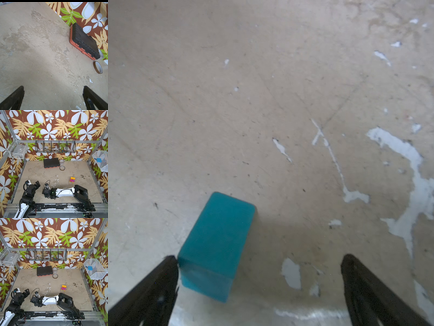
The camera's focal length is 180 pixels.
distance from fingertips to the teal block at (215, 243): 0.9 inches.
